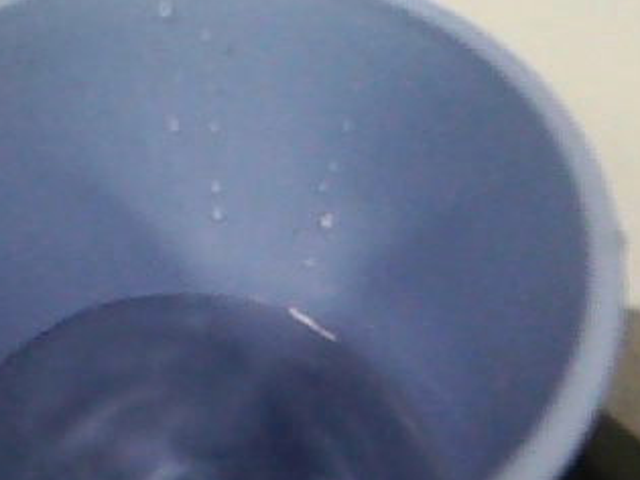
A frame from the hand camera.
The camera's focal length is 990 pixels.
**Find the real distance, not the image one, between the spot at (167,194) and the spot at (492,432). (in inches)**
2.3

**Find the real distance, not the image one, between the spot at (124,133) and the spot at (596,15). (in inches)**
13.5

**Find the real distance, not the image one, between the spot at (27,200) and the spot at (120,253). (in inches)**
0.8

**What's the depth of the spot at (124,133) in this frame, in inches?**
5.4

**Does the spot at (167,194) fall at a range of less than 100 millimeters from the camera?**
No.

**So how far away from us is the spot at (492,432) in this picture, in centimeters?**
12.1

